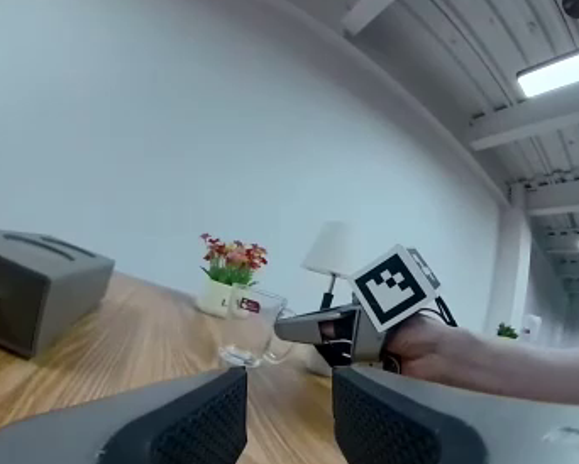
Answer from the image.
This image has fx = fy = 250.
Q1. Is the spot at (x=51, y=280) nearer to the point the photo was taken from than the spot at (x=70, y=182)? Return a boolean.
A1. true

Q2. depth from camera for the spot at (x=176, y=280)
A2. 119 cm

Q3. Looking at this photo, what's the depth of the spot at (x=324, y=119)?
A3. 159 cm

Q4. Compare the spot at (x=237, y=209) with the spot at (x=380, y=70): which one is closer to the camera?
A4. the spot at (x=237, y=209)

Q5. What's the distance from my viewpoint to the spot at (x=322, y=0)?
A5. 154 cm

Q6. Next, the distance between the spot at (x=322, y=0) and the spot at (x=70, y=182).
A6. 206 cm

